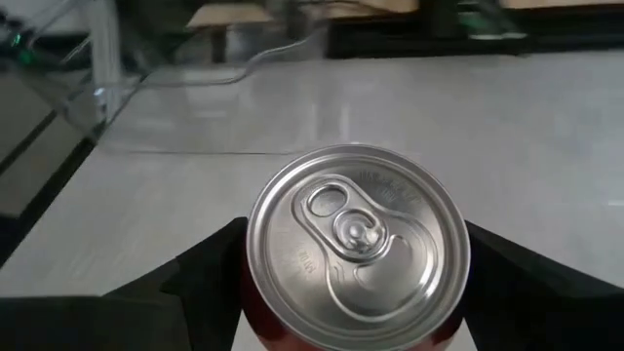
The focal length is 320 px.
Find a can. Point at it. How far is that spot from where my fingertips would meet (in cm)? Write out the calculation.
Where the fingertips would meet: pixel (347, 231), depth ≈ 10.9 cm
Can: pixel (356, 266), depth ≈ 7.9 cm
Ahead = object depth - fingertip depth = 7.9 - 10.9 = -3.0 cm
Right of the fingertips ≈ -0.1 cm
Down from the fingertips ≈ 0.4 cm
Straight-line distance = √(ahead² + right² + down²) = √((-3.0)² + (-0.1)² + 0.4²) = 3.0 cm
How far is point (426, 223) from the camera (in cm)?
8.4
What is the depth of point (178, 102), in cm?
36.4
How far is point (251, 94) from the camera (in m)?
0.362
